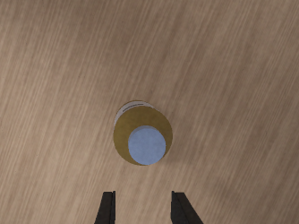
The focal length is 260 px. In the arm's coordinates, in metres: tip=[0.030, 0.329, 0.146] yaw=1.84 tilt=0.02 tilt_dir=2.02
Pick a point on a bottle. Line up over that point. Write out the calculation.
Bottle: at (142, 137)
Where the gripper would land: (133, 151)
Gap right in the picture: about 0.008 m
Gap up in the picture: about 0.012 m
Picture right, in the arm's axes = (cos(yaw), sin(yaw)) = (cos(1.84), sin(1.84)) = (-0.266, 0.964)
Picture up, in the arm's axes = (-sin(yaw), cos(yaw)) = (-0.964, -0.266)
Move = gap right * picture right + gap up * picture up = 0.008 * (-0.266, 0.964) + 0.012 * (-0.964, -0.266) = (-0.014, 0.005) m
Goal = tip + move = (0.030, 0.329) + (-0.014, 0.005) = (0.016, 0.334) m
Length of the move = sqrt((-0.014)^2 + 0.005^2) = 0.015 m
Lined up before the move (within 0.02 m)? 0.015 < 0.02, so yes
